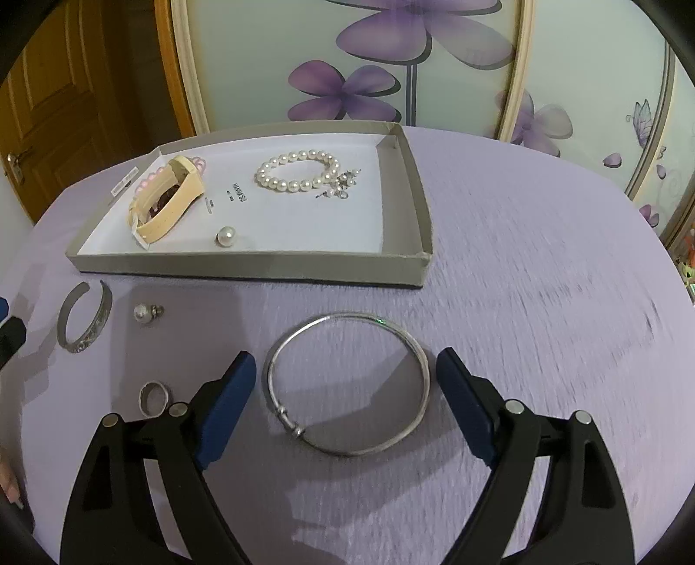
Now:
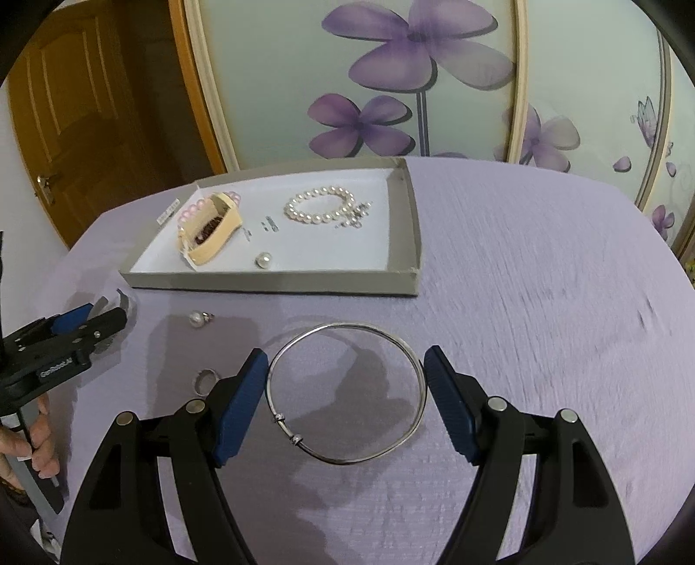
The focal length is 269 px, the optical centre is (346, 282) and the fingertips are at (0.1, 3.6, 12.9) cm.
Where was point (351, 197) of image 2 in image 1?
[335, 163]
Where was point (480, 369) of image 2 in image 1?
[501, 382]
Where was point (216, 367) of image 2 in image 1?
[165, 378]
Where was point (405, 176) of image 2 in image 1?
[399, 143]
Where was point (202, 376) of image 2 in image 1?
[148, 391]
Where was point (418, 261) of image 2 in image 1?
[427, 243]
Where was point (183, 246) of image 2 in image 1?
[132, 220]
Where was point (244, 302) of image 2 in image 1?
[201, 291]
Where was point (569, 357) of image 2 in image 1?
[589, 365]
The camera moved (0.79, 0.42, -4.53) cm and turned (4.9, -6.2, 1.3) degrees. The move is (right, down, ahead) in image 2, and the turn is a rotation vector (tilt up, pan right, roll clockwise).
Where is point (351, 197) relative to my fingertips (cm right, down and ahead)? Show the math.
Match in image 1: (335, 163)
Lens distortion: small
Without the rotation = (335, 163) rotated by (-4.9, 6.2, -1.3) degrees = (362, 189)
Disparity in x = 362 - 351 = 11 px
Pixels from centre = 362 - 346 = 16 px
Depth = (focal length * move right - pixels from centre * move ahead) / disparity = (269 * 0.79 - 16 * (-4.53)) / 11 = (212.51 - (-72.48)) / 11 = 284.99 / 11 = 25.9 cm
Right of the camera ≈ 0.4 cm
Down from the camera ≈ -8.5 cm
From the fingertips = (right, down, depth) - fingertips = (0.4, -8.5, 25.9) - (0.1, 3.6, 12.9) = (0.3, -12.1, 13.0) cm
If I closed now, would that point be between the fingertips? no
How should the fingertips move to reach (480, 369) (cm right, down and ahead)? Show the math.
Match in image 1: (501, 382)
Lens distortion: too large to triangulate
Depth ≈ 14.1 cm
Right of the camera ≈ 8.1 cm
Down from the camera ≈ 5.3 cm
From the fingertips = (right, down, depth) - fingertips = (8.1, 5.3, 14.1) - (0.1, 3.6, 12.9) = (8.0, 1.7, 1.2) cm
If I closed now, would that point be between the fingertips? no
